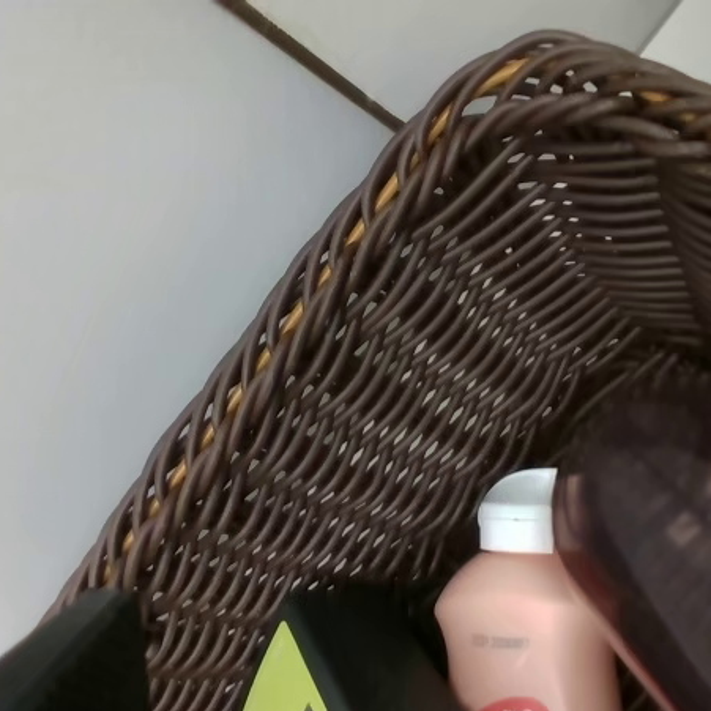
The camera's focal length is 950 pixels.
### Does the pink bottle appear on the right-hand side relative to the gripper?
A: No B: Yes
B

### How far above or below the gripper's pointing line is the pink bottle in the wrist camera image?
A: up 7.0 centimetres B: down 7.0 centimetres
B

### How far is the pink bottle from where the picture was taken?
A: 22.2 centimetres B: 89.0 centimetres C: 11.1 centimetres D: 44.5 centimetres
A

